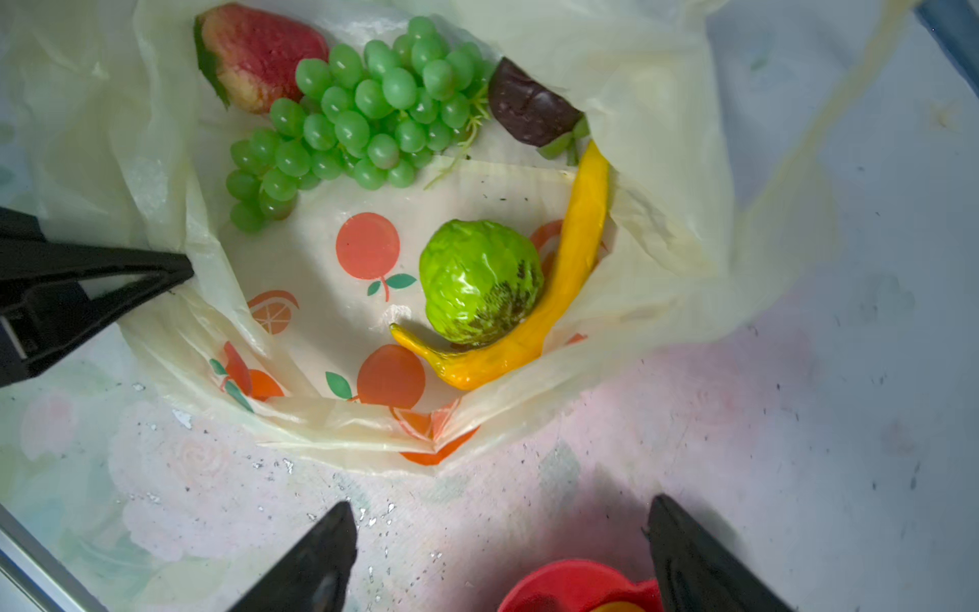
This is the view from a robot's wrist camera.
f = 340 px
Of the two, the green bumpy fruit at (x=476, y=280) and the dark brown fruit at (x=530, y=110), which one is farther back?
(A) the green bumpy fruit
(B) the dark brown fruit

B

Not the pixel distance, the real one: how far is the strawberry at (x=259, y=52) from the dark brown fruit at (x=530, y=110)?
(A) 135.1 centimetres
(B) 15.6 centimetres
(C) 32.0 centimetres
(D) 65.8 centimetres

B

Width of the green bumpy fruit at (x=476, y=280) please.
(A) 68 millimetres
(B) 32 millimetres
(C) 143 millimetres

A

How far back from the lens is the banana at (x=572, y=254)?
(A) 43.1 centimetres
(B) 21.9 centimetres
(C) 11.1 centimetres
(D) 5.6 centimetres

B

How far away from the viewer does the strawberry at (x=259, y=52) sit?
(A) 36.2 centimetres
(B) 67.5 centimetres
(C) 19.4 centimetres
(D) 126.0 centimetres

C

